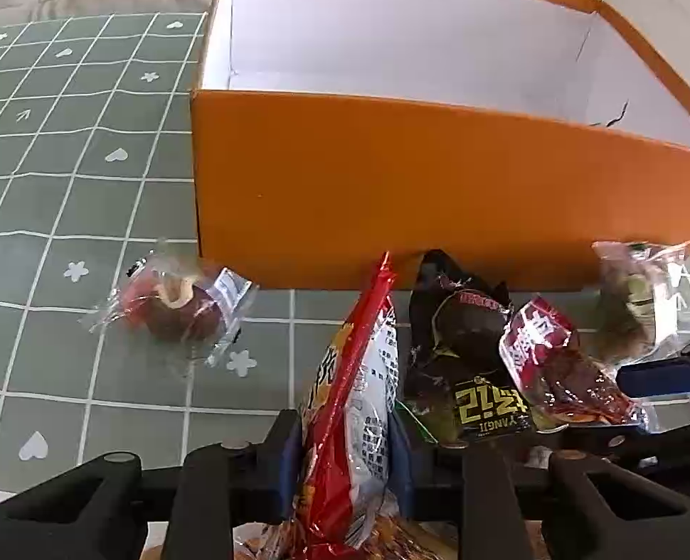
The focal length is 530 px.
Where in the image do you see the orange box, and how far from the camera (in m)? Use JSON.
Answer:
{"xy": [420, 193], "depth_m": 0.227}

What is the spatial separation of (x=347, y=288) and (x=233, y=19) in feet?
0.743

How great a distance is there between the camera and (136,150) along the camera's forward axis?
0.326 meters

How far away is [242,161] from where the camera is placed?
0.204m

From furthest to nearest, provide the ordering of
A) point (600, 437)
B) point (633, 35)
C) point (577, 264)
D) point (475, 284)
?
point (633, 35) → point (577, 264) → point (475, 284) → point (600, 437)

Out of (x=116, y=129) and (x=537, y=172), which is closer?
(x=537, y=172)

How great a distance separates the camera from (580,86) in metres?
0.401

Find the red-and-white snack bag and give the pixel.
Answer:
(352, 392)

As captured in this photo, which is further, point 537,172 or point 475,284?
point 475,284

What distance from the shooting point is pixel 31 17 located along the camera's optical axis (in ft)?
1.575

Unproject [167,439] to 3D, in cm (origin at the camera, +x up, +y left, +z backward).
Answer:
(-7.0, 7.8, -21.7)

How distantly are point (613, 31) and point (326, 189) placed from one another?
0.978 ft

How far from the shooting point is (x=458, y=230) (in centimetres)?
24.9

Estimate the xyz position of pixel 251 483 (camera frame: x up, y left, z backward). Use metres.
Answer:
(-0.038, 0.018, -0.094)

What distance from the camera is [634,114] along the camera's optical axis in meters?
0.335

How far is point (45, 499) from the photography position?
0.075 m

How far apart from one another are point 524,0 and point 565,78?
0.295ft

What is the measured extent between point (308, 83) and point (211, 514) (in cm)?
38.0

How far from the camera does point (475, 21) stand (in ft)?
1.221
